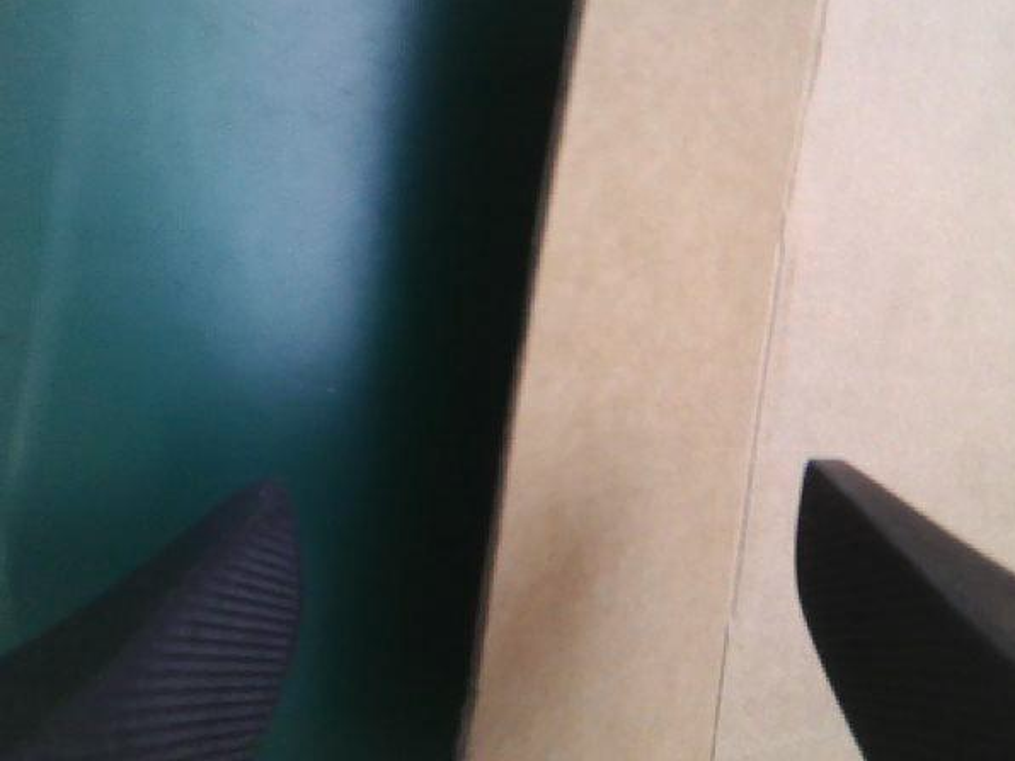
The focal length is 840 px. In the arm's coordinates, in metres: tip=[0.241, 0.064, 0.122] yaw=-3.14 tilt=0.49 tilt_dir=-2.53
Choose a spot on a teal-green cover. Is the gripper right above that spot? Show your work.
Teal-green cover: at (206, 251)
Spot straight below the gripper: (538, 523)
Offset right in the picture ≈ -0.041 m
Offset up in the picture ≈ 0.041 m
Picture right, in the arm's axes = (cos(yaw), sin(yaw)) = (cos(-3.14), sin(-3.14)) = (-1.000, -0.002)
Picture up, in the arm's axes = (-sin(yaw), cos(yaw)) = (0.002, -1.000)
Move = offset right * picture right + offset up * picture up = -0.041 * (-1.000, -0.002) + 0.041 * (0.002, -1.000) = (0.041, -0.041) m
Target = tip + move = (0.241, 0.064) + (0.041, -0.041) = (0.282, 0.023) m
Distance to move = sqrt(0.041^2 + (-0.041)^2) = 0.058 m
Lined up (within 0.02 m)? 0.058 >= 0.02, so no
